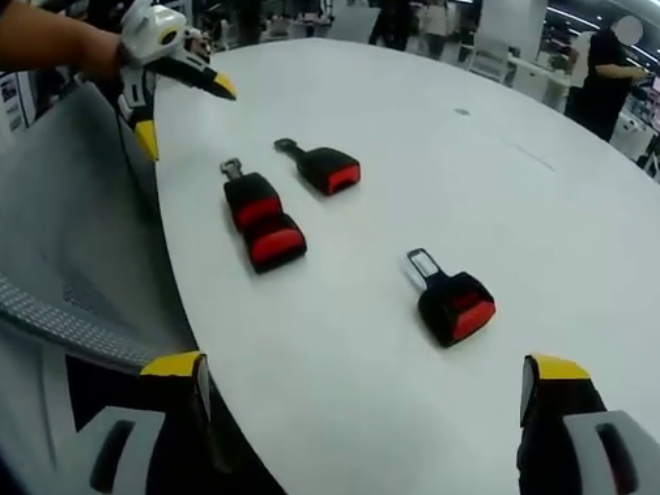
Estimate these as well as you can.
Prompt: Now find how far the surface at (464, 234) is from the surface at (452, 423). Use centimeters. Digits only.
Response: 20.3

Prompt: What's the depth to the surface at (187, 92) (centimeters)? Digits only.
Response: 66.1

Prompt: Tell me the distance from the viewpoint to the surface at (390, 311). Use centimeters. Digits only.
Response: 22.0

